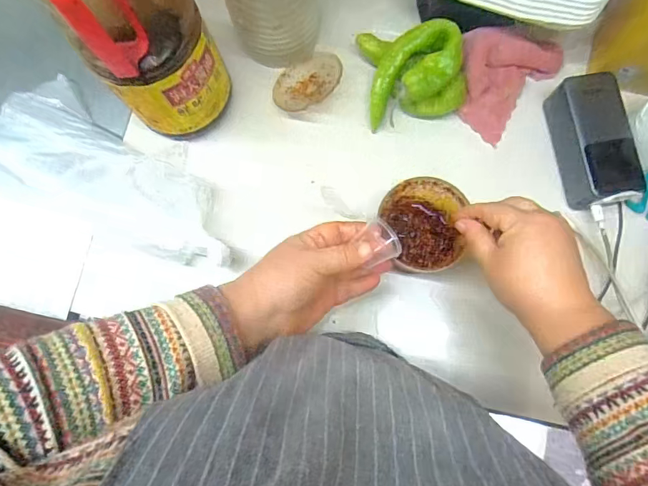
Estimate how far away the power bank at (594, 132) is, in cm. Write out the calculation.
Edges: (578, 75), (610, 203)
Actual size ≈ 13.7 cm
Size in pixels = √((610 − 578)² + (203 − 75)²) = 132 px
Focal length ≈ 430 px
Distance = focal length × actual size ÷ size in pixels = 430 × 13.7 ÷ 132 = 44.6 cm
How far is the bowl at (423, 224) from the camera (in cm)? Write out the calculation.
Edges: (423, 176), (423, 273)
Actual size ≈ 9.6 cm
Size in pixels = 273 − 176 = 97 px
Distance = focal length × actual size ÷ size in pixels = 430 × 9.6 ÷ 97 = 42.6 cm
